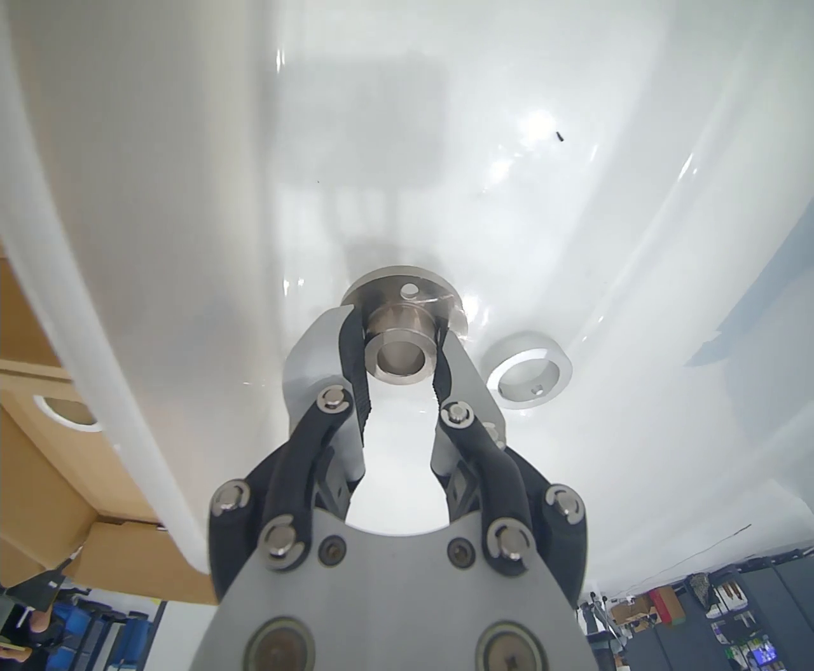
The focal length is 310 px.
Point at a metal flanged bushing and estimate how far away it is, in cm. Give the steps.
Position in the image: (405, 304)
Edges: (388, 267), (428, 375)
Span in pixels = √((428 - 388)² + (375 - 267)²) = 115 px
True span ≈ 5.2 cm
Distance from the camera = focal length · true span / span in pixels = 310 · 5.2 / 115 = 14.0 cm
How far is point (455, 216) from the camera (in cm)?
13.6
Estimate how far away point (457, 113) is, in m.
0.11
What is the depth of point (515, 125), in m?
0.12
